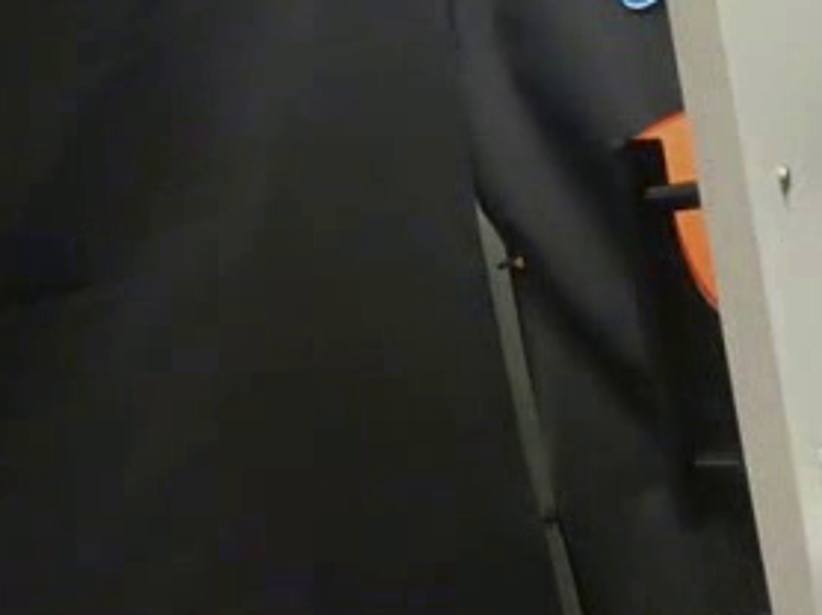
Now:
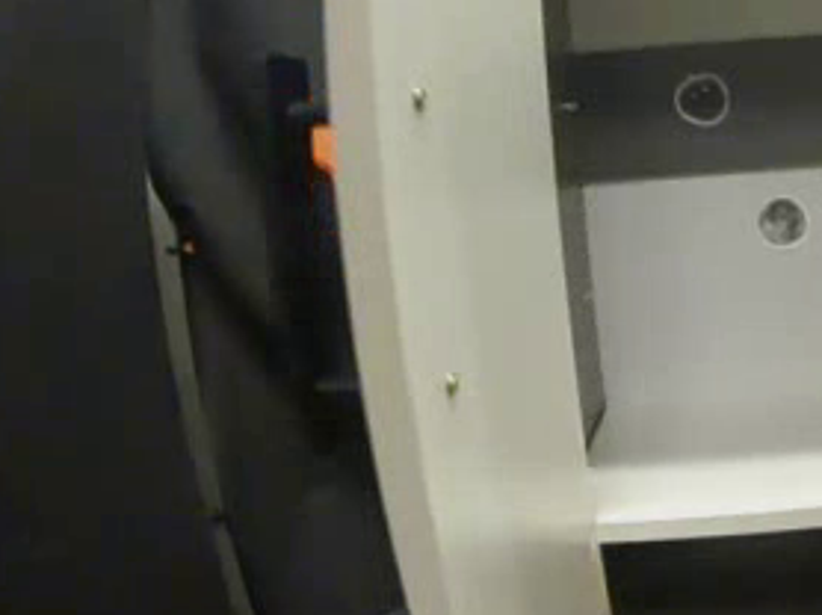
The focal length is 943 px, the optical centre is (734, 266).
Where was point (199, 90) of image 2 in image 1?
[518, 110]
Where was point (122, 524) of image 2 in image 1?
[457, 530]
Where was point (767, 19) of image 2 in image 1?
out of view
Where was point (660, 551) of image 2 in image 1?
out of view
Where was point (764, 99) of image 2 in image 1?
out of view
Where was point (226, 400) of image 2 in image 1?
[563, 407]
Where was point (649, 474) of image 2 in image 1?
out of view
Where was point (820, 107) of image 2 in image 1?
out of view
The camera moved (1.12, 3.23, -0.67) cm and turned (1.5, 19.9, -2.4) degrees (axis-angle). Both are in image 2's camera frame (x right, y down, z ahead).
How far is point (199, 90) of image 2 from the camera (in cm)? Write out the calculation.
Match in image 1: (518, 110)
Lens distortion: too large to triangulate
Depth by eye ≈ 110.0 cm
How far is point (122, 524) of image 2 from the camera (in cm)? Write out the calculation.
Match in image 1: (457, 530)
Lens distortion: too large to triangulate
Depth by eye ≈ 95.7 cm
